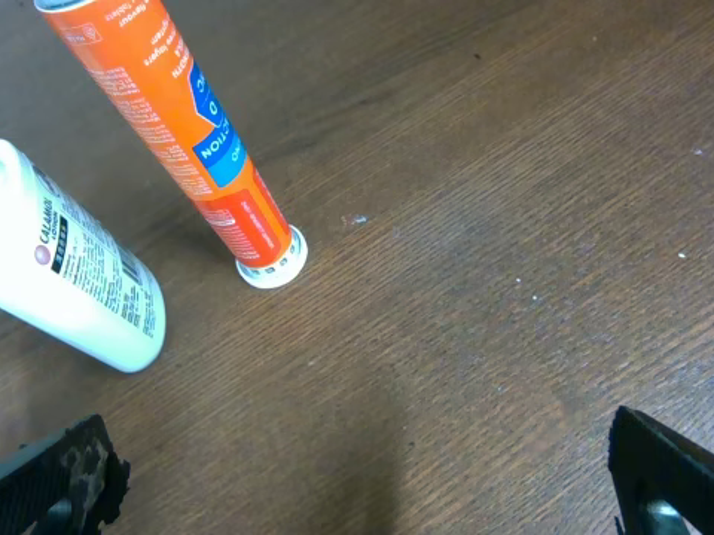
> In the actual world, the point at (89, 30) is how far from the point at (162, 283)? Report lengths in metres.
0.14
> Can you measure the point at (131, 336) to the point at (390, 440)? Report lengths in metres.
0.11
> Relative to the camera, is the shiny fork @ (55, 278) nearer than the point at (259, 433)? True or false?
not in view
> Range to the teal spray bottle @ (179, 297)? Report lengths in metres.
no teal spray bottle in view
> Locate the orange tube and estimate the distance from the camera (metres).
(180, 127), 0.14 m
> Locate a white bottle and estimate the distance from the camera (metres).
(33, 244), 0.15 m
